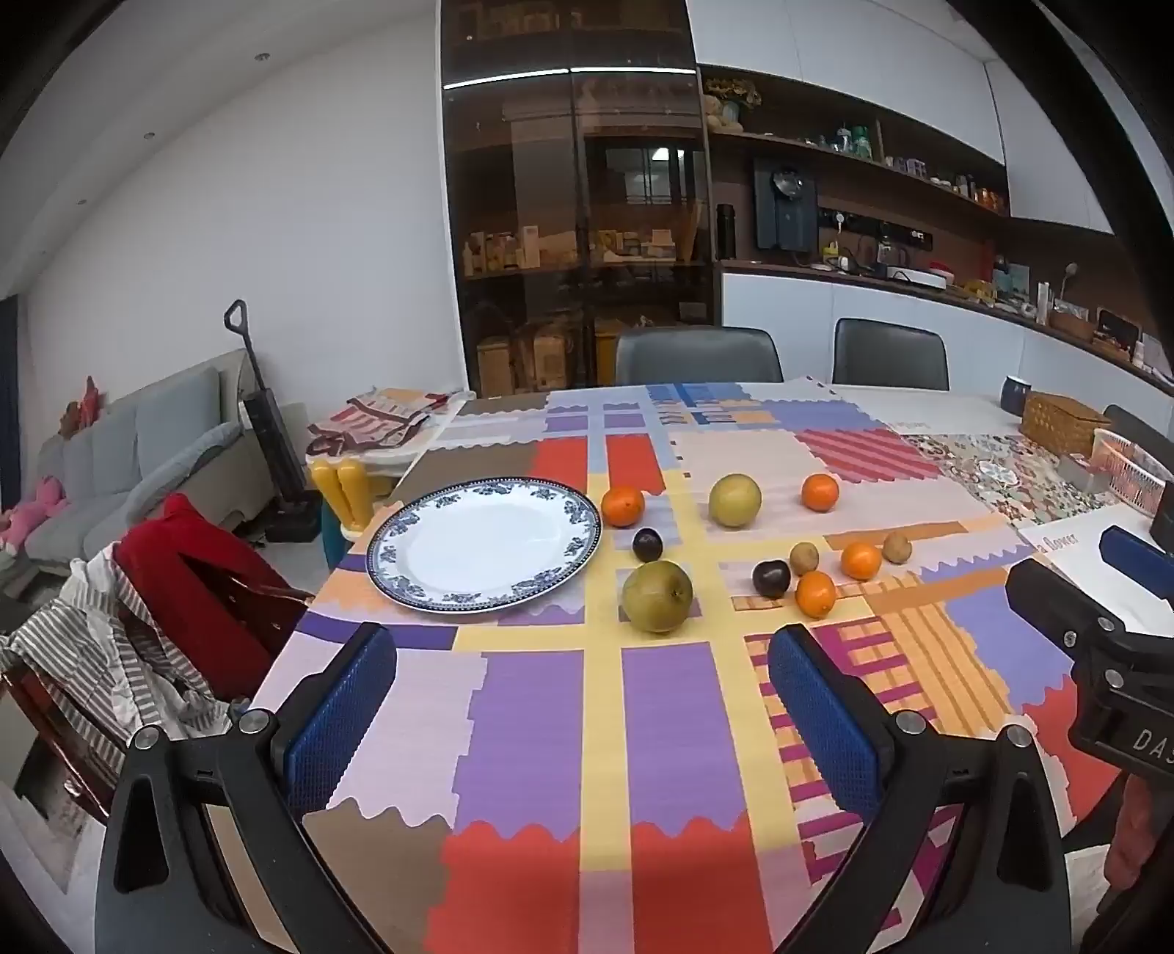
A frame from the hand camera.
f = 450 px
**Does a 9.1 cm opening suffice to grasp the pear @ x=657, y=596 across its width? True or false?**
true

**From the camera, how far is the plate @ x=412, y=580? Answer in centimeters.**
around 35.0 cm

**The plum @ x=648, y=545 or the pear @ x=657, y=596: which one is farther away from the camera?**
the plum

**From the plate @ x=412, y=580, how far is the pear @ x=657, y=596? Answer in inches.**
around 7.9 in

